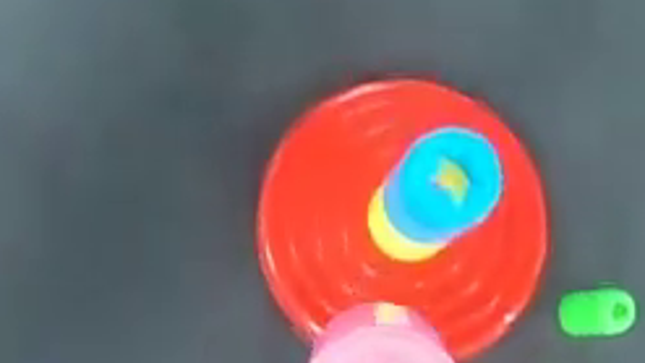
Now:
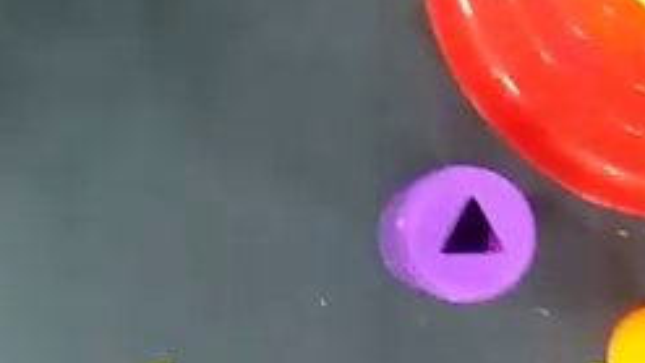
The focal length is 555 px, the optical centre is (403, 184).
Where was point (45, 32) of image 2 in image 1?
out of view
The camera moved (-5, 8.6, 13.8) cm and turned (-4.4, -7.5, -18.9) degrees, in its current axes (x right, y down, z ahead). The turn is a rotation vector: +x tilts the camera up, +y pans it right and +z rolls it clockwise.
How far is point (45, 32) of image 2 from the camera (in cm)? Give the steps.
Match in image 1: out of view, so can't triangulate
Estimated depth ≈ 17.0 cm
